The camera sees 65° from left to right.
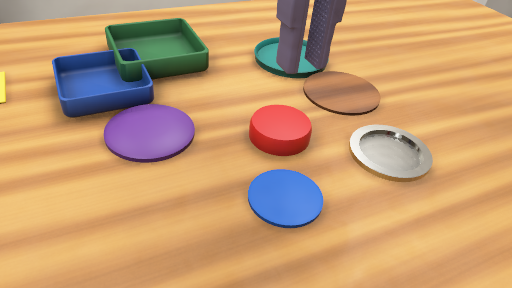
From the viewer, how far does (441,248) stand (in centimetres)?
34.5

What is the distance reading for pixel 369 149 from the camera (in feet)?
1.45

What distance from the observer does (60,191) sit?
0.36 metres

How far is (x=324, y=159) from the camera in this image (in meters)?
0.42

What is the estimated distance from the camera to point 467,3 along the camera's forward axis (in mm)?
844

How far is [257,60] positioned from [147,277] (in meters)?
0.35

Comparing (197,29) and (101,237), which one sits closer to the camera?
(101,237)

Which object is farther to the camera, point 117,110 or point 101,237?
point 117,110

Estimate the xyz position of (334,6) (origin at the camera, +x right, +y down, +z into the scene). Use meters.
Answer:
(0.066, -0.115, 0.336)

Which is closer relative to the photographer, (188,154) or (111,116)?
(188,154)

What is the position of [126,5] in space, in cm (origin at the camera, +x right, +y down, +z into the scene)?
(-57.8, -61.8, 179.4)

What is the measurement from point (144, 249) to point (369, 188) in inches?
8.54

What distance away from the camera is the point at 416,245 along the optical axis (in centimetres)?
34.5

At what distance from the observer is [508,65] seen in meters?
0.63

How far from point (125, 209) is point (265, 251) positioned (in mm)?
127

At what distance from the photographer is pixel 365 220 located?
0.36 meters

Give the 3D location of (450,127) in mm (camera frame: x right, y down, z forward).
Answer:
(235, -20, 486)

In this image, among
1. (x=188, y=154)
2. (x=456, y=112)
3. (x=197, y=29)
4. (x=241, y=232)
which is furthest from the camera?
(x=197, y=29)

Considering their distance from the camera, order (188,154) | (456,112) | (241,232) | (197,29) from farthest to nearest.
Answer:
1. (197,29)
2. (456,112)
3. (188,154)
4. (241,232)

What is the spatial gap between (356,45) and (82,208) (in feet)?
1.57

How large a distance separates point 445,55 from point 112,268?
580 mm

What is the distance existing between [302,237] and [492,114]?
0.34 m

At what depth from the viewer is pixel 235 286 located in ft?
0.99
